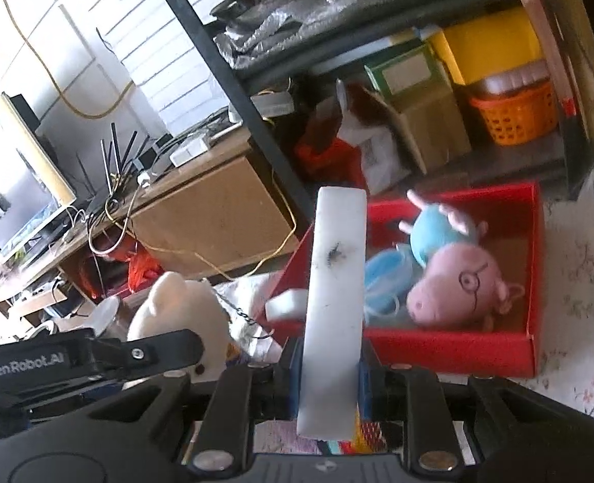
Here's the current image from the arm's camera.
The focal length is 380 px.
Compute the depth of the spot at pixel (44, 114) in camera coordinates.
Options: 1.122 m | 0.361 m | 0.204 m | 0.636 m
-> 1.122 m
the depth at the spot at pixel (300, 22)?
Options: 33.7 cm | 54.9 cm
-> 54.9 cm
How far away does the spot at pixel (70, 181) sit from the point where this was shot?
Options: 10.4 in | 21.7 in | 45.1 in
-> 45.1 in
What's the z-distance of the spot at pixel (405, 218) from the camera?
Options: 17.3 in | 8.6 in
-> 17.3 in
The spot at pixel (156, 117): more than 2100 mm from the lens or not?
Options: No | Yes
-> No
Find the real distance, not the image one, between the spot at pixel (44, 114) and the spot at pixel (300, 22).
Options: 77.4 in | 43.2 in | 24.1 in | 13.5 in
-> 43.2 in
